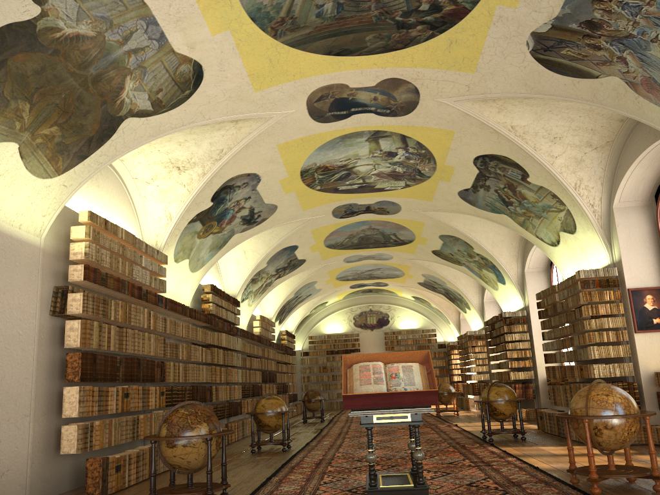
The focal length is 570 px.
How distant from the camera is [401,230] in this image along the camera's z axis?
2256 cm

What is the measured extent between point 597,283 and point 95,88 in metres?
11.0

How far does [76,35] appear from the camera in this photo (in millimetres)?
7728

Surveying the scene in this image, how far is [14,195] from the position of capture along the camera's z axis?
8.58 metres

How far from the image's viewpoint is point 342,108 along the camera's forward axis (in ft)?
41.2

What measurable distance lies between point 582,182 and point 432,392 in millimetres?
8166

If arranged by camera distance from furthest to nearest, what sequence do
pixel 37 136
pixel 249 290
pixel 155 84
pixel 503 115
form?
pixel 249 290 → pixel 503 115 → pixel 155 84 → pixel 37 136

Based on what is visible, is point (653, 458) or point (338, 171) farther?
point (338, 171)

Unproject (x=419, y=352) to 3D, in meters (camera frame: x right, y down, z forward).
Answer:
(1.26, 1.32, 8.07)

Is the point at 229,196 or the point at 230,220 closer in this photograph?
the point at 229,196

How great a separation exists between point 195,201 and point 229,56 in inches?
192

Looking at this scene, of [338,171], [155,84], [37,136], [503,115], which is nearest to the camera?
[37,136]

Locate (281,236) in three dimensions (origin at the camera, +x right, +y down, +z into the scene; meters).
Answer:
(-1.73, -0.82, 20.58)

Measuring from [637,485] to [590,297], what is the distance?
5.78 meters

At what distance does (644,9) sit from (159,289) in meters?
10.7

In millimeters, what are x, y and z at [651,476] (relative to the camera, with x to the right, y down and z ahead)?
(4120, 2792, 7329)

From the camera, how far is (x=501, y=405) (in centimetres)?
1400

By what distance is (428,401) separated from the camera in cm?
751

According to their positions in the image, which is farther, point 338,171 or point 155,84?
point 338,171

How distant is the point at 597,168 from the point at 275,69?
7679mm

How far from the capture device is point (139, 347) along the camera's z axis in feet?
38.7

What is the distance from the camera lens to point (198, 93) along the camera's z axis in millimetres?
10383

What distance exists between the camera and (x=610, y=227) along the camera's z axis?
13462mm
